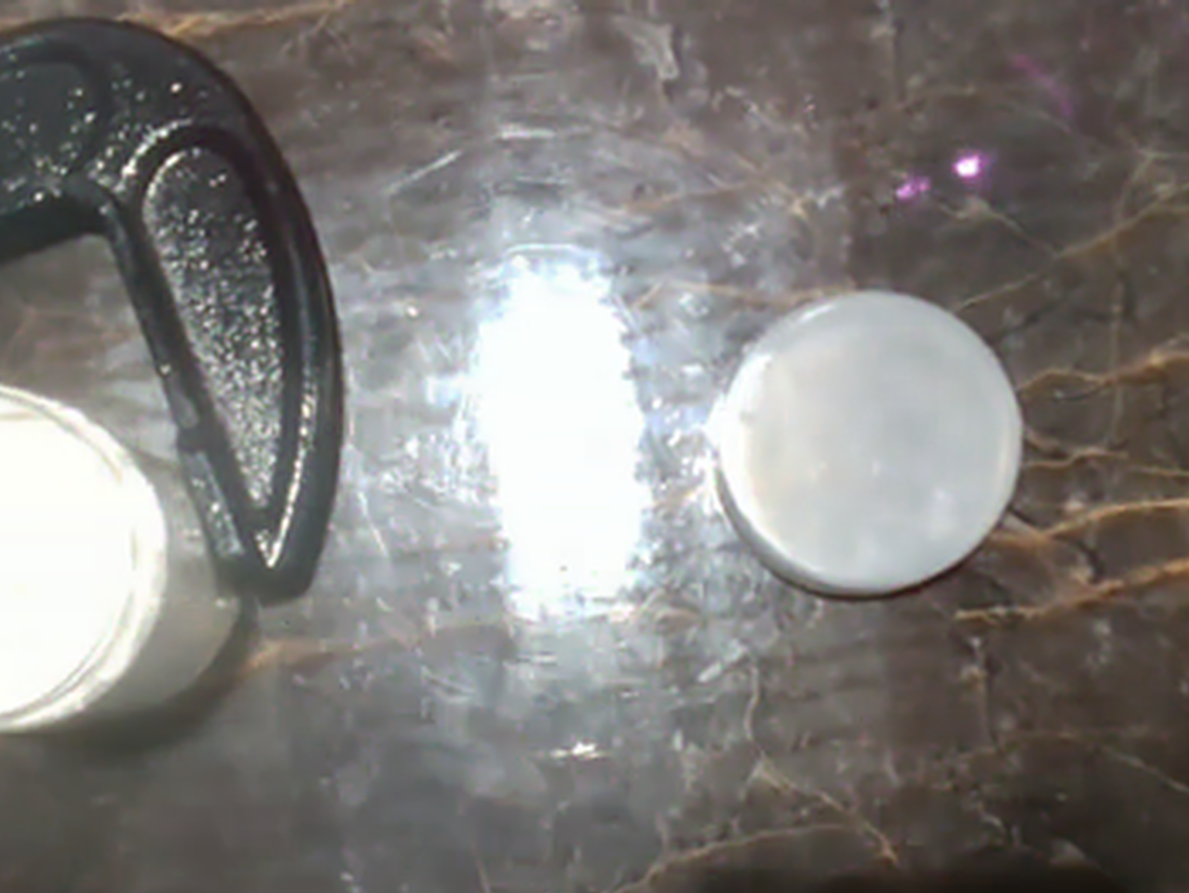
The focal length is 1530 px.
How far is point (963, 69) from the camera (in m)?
0.340
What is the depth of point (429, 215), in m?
0.342
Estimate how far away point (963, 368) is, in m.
0.322
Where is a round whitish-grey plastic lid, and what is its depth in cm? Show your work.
Position in the image: (864, 422)
Edge pixels: (715, 443), (1020, 443)
Size in the image = 1020 - 715 = 305 px
Physical size ≈ 6.3 cm
Distance = focal length · physical size / size in the image = 1530 · 6.3 / 305 = 31.6 cm
